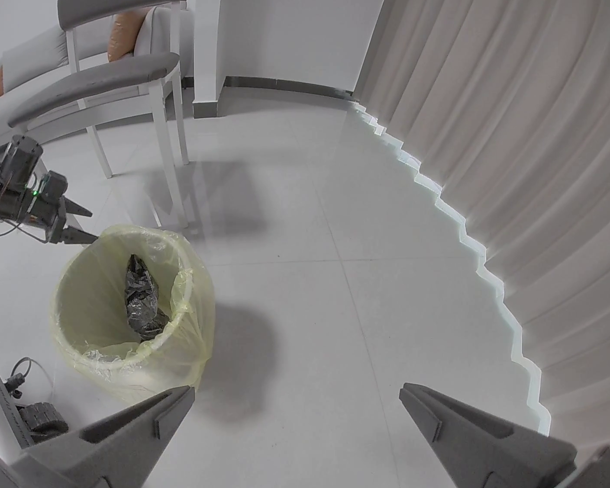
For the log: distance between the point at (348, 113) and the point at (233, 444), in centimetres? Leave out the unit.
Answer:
205.6
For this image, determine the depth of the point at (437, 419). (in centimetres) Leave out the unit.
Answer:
5.9
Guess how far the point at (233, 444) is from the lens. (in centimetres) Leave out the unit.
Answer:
32.2
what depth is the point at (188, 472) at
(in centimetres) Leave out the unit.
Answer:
26.1
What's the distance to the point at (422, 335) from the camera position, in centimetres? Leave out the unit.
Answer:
57.6
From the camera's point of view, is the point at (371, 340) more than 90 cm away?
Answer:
no
